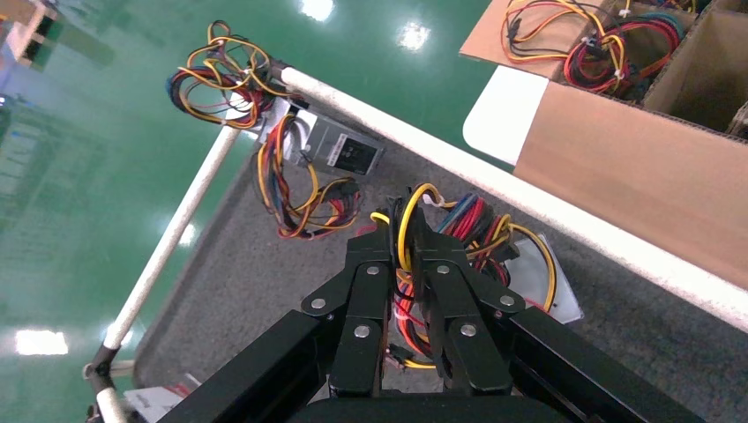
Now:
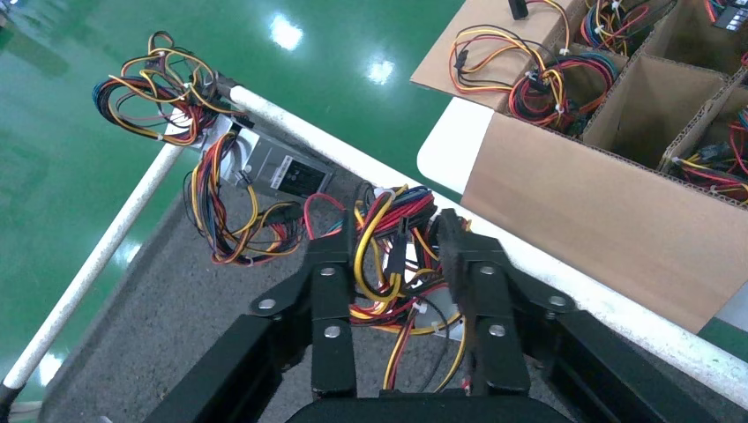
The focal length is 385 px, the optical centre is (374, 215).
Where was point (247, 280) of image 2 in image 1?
[306, 253]
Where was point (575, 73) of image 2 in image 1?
[636, 35]
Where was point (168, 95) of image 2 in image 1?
[229, 82]
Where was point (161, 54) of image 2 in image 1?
[221, 42]
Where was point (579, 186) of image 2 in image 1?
[639, 153]
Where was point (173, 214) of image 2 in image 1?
[232, 193]
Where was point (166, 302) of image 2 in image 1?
[233, 274]
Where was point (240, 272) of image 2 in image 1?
[299, 245]
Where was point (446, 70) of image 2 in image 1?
[498, 40]
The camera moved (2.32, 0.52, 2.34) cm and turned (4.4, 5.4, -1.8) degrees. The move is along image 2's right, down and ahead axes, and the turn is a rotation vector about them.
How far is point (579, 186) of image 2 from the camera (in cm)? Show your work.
Match in image 1: (639, 153)
Lens distortion: small
With the camera's turn undone = (639, 153) rotated by (-4.4, -5.4, 1.8) degrees = (588, 193)
Parallax in x = 588 - 579 = 9 px, too small to triangulate
Depth by eye: about 36.8 cm
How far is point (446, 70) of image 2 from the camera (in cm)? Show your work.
Match in image 1: (498, 40)
Lens distortion: small
With the camera's turn undone = (498, 40) rotated by (-4.4, -5.4, 1.8) degrees = (461, 82)
Parallax in x = 461 - 446 = 15 px
Pixels from centre = 461 - 374 = 87 px
Depth = (focal length * move right - pixels from centre * move ahead) / parallax = (385 * 2.32 - 87 * 2.34) / 15 = (893.2 - 203.58) / 15 = 689.62 / 15 = 46.0 cm
